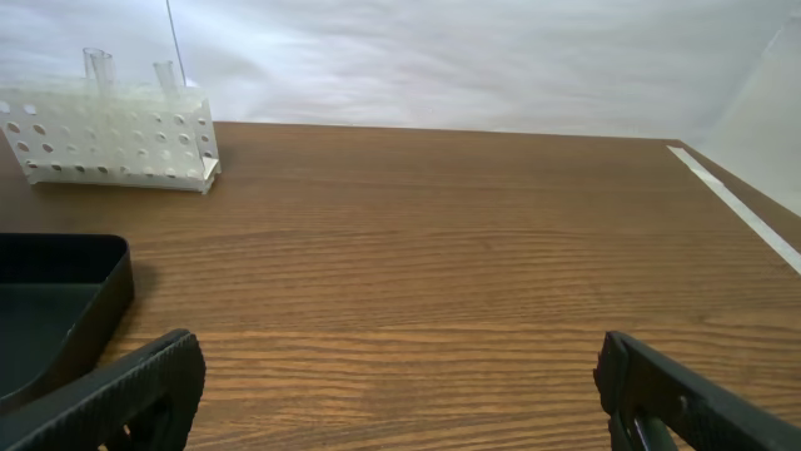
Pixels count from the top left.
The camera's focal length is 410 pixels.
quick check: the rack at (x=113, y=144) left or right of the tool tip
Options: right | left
left
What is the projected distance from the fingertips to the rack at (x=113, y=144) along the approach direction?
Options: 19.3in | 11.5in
11.5in
